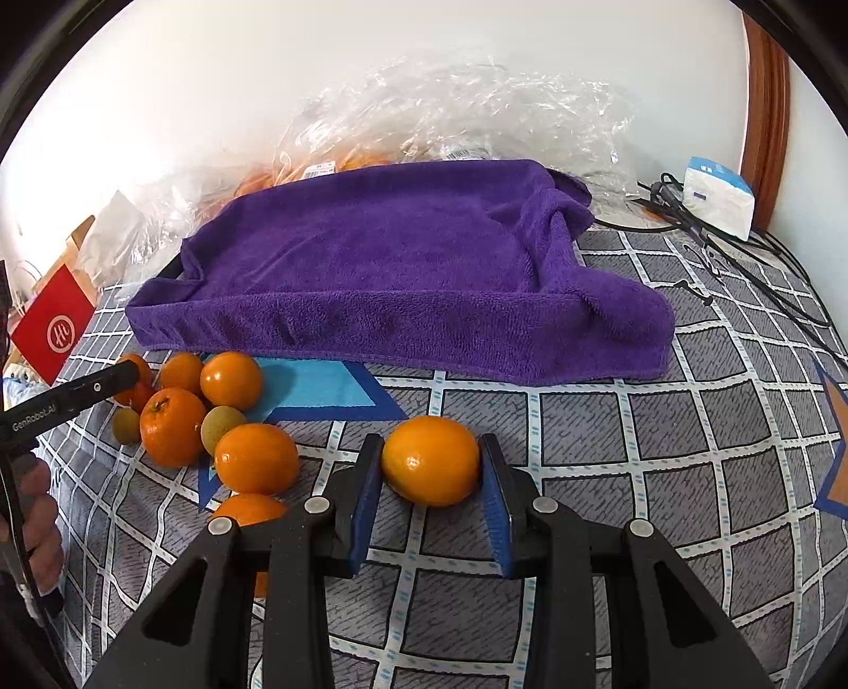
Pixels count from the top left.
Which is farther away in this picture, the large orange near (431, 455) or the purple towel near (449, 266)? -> It's the purple towel.
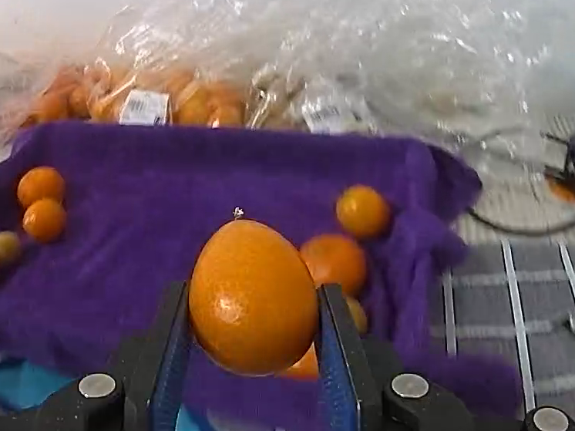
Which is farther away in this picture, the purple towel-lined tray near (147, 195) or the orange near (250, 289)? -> It's the purple towel-lined tray.
